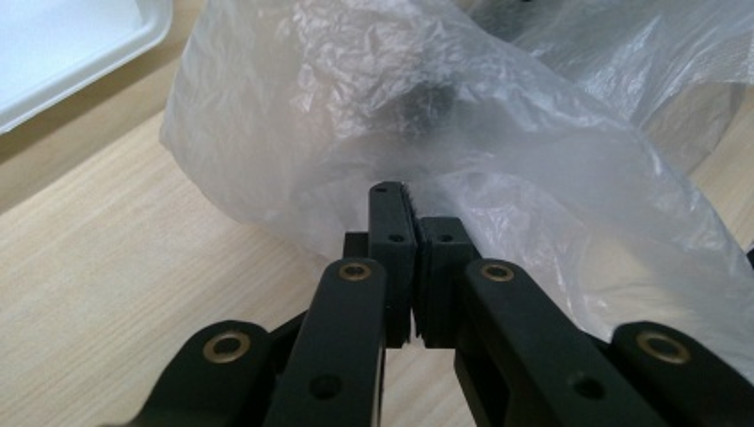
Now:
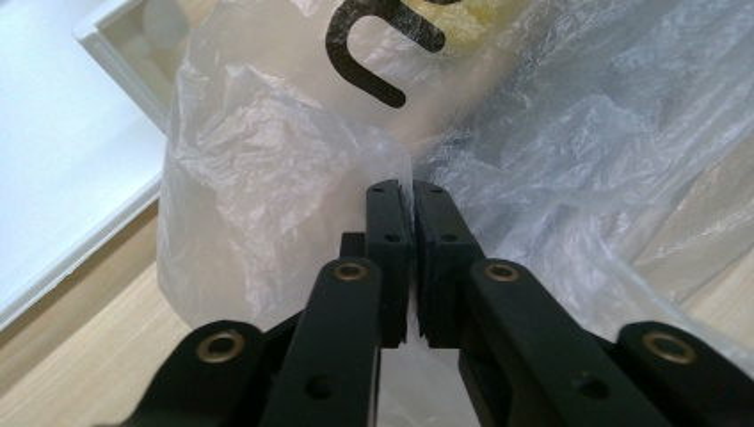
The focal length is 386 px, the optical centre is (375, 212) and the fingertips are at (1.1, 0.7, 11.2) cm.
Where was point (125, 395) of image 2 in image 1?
[68, 284]
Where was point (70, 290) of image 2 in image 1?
[7, 160]
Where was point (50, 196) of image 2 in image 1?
out of view
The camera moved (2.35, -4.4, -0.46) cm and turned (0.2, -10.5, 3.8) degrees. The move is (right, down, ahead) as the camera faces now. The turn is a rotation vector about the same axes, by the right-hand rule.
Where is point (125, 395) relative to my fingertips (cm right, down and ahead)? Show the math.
Same point in image 1: (68, 284)
Lens distortion: small
With the camera's turn undone = (68, 284) rotated by (-0.2, 10.5, -3.8) degrees = (174, 293)
Disparity in y = 293 - 395 = -102 px
Pixels from centre = 293 - 212 = 81 px
Depth = (focal length * move down - pixels from centre * move ahead) / disparity = (386 * (-4.4) - 81 * (-0.46)) / (-102) = (-1698.4 - (-37.26)) / (-102) = -1661.14 / (-102) = 16.3 cm
Right of the camera ~ -10.7 cm
Down from the camera ~ 7.8 cm
From the fingertips = (right, down, depth) - fingertips = (-10.7, 7.8, 16.3) - (1.1, 0.7, 11.2) = (-11.8, 7.1, 5.1) cm
Between the fingers? no
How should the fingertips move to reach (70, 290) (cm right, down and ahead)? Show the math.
Same point in image 1: (7, 160)
Lens distortion: small
With the camera's turn undone = (7, 160) rotated by (-0.2, 10.5, -3.8) degrees = (121, 187)
Disparity in y = 187 - 290 = -103 px
Pixels from centre = 187 - 212 = -25 px
Depth = (focal length * move down - pixels from centre * move ahead) / disparity = (386 * (-4.4) - (-25) * (-0.46)) / (-103) = (-1698.4 - 11.5) / (-103) = -1709.9 / (-103) = 16.6 cm
Right of the camera ~ -13.3 cm
Down from the camera ~ 3.4 cm
From the fingertips = (right, down, depth) - fingertips = (-13.3, 3.4, 16.6) - (1.1, 0.7, 11.2) = (-14.4, 2.7, 5.4) cm
Between the fingers? no
